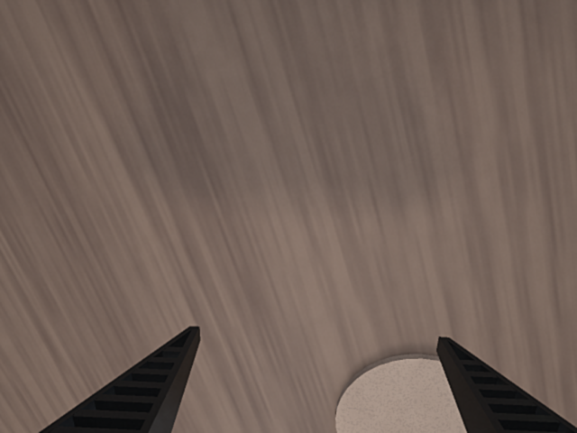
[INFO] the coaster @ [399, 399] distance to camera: 24.0 centimetres.
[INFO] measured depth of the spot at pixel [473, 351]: 23.0 centimetres.
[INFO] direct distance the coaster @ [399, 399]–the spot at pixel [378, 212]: 11.4 centimetres.
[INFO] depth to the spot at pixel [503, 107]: 18.7 centimetres.
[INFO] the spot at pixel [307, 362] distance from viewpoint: 24.2 centimetres.
